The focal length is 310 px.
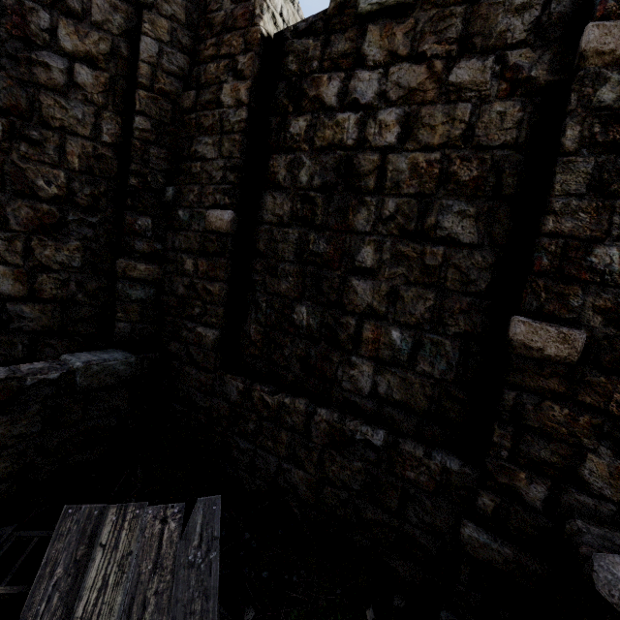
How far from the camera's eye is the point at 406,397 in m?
3.50

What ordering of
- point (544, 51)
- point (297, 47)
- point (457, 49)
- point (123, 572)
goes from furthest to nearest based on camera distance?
point (297, 47), point (457, 49), point (544, 51), point (123, 572)

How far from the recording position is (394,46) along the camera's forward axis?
11.3 feet

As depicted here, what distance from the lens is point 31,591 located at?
8.07 ft

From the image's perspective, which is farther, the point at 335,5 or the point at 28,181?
the point at 28,181

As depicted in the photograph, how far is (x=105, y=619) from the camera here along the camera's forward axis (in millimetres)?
2371

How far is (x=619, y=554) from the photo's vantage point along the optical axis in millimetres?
2203

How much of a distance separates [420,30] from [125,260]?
15.4ft

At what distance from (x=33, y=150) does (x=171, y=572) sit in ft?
17.2

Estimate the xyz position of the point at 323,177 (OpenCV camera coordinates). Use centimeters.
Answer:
(16, -165, 387)

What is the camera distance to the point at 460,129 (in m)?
3.16

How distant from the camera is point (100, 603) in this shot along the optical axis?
244 cm

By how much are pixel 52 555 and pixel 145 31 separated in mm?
6048

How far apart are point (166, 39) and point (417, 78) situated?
3524 mm

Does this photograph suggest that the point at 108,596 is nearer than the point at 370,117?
Yes

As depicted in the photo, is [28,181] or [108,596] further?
[28,181]

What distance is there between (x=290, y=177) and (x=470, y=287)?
2592 millimetres

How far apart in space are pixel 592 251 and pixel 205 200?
4333mm

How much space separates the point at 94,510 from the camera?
297cm

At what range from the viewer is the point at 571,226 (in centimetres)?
252

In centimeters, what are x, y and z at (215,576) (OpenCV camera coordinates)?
(-81, 228, 264)

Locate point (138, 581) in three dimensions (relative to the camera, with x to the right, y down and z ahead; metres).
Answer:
(-1.42, 2.25, 2.56)

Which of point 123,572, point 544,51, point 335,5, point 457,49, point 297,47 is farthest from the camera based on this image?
point 297,47
